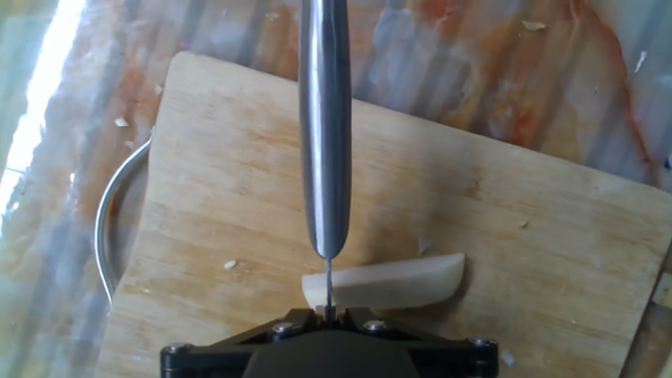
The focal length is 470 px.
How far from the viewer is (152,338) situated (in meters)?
0.32

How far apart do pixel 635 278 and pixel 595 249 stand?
0.03m

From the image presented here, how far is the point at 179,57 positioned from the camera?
295 millimetres

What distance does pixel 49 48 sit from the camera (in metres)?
0.31

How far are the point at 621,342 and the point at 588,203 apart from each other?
0.315 feet

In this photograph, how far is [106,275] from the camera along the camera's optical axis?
1.054ft

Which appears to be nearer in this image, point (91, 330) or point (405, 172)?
point (405, 172)

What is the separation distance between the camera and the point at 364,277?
297 mm

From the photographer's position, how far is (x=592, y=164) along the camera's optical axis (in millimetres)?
316

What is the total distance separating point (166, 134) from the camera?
0.984ft

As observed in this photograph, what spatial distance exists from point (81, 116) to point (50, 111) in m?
0.02

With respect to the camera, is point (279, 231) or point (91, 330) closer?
point (279, 231)

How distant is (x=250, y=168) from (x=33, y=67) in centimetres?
16.0

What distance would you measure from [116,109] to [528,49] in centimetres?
27.3

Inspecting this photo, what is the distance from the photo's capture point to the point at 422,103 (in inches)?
12.33

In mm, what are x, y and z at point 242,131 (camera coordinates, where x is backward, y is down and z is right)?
(-299, -33, -61)

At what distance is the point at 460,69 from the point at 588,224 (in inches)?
5.03

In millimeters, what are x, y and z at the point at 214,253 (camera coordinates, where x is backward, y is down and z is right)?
(-309, 45, -81)

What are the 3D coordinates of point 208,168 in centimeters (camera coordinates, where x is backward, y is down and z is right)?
(-30.2, -1.0, -8.3)

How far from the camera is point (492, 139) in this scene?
30.0 cm
